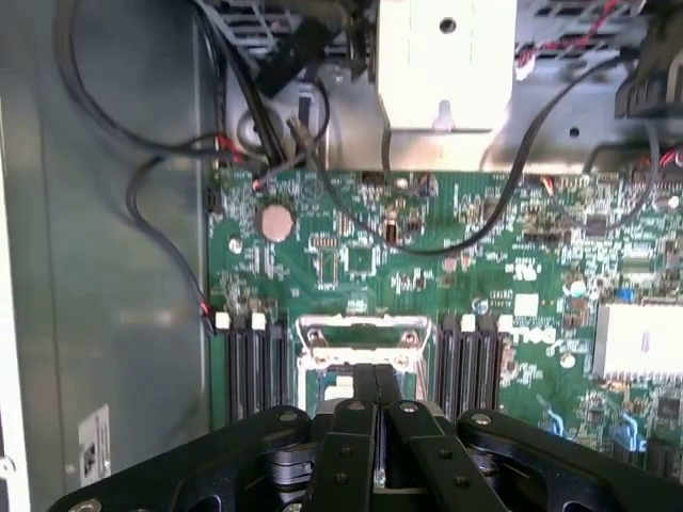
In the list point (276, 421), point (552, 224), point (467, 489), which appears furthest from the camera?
point (552, 224)

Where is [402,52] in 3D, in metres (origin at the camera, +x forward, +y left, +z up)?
(0.150, -0.022, 0.075)

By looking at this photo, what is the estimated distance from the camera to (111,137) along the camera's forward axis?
0.15 metres

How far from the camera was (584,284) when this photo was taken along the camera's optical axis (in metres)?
0.24

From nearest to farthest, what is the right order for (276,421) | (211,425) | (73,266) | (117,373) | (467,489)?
(467,489)
(276,421)
(73,266)
(117,373)
(211,425)

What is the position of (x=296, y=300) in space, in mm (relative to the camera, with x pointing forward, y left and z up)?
(249, 26, -23)

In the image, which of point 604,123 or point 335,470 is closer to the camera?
point 335,470

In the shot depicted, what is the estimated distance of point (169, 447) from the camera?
20.6 cm

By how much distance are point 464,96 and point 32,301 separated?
15.4 cm

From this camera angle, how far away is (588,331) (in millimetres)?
244

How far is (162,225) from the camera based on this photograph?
7.67 inches

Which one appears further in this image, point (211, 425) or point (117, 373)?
point (211, 425)

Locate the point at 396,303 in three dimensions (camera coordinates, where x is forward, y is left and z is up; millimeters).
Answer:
(247, -33, -25)

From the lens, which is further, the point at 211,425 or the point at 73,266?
the point at 211,425

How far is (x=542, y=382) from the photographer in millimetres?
249

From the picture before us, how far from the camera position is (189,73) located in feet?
0.73

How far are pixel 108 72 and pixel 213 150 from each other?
0.05 meters

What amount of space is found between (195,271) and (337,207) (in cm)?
8.8

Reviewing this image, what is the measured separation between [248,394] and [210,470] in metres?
0.18

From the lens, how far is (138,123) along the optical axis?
0.17 metres

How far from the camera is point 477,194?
23.7cm

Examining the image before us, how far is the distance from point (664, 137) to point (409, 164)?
137 millimetres

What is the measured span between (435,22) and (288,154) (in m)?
0.13
